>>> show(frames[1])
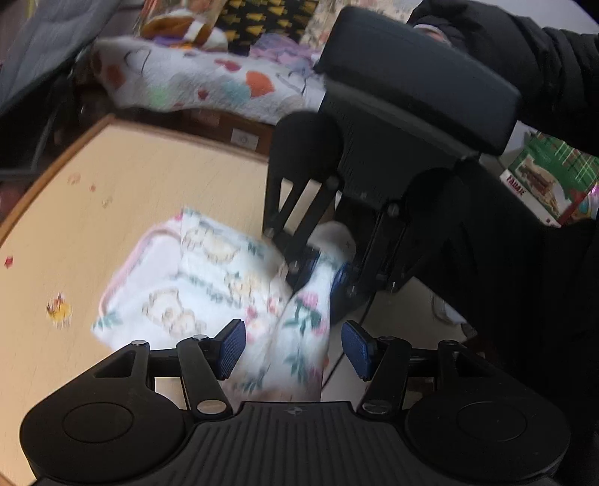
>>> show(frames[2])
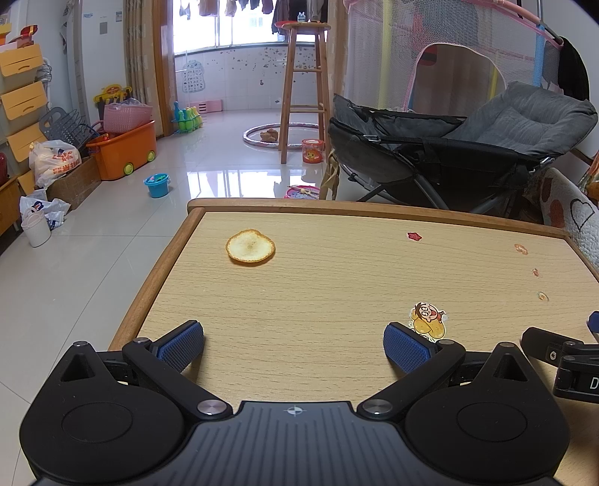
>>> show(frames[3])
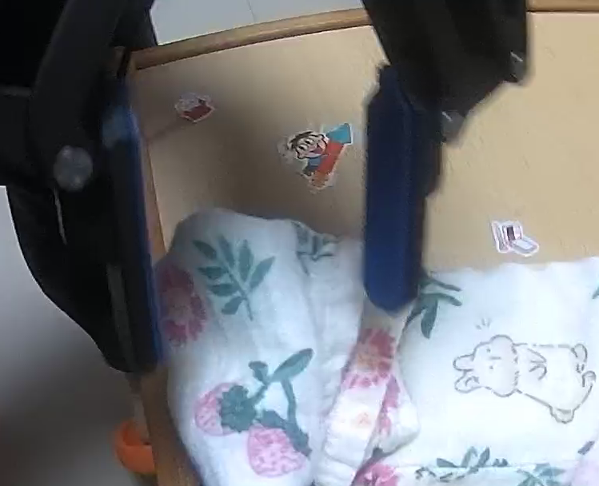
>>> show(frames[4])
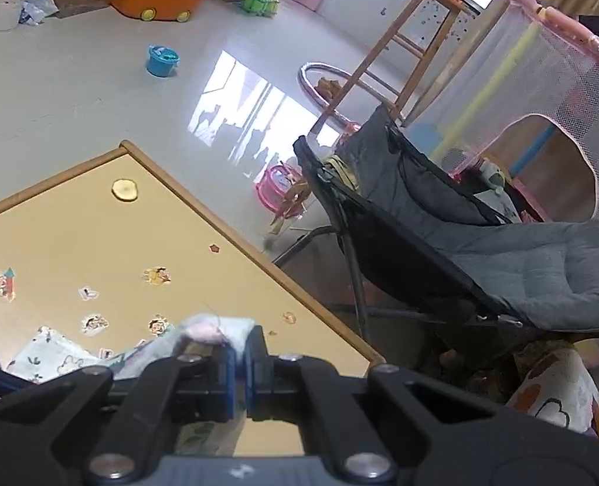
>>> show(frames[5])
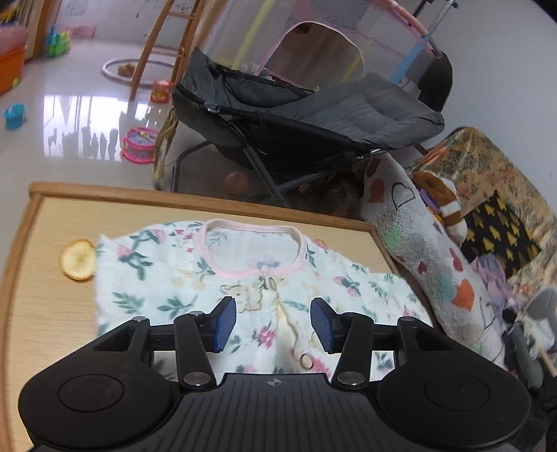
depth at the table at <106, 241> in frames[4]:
489 millimetres.
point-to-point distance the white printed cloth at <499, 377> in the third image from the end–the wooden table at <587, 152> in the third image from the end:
151 millimetres.
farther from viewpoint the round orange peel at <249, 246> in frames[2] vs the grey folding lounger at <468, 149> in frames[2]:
The grey folding lounger.
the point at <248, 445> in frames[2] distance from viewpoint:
47 millimetres.
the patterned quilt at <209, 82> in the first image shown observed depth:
768 millimetres.
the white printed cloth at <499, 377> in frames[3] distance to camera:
189 millimetres.
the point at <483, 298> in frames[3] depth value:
203 millimetres.
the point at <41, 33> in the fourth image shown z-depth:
1472 millimetres.
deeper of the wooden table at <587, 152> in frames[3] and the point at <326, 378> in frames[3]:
The wooden table at <587, 152> in frames[3].
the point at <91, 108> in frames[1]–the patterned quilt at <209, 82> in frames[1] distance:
548 millimetres.
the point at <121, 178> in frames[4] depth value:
562 millimetres.
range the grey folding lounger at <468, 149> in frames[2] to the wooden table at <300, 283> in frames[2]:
530 millimetres.
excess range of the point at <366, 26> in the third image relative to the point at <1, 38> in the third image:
219 millimetres.
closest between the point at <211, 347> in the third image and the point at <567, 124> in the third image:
The point at <211, 347> in the third image.
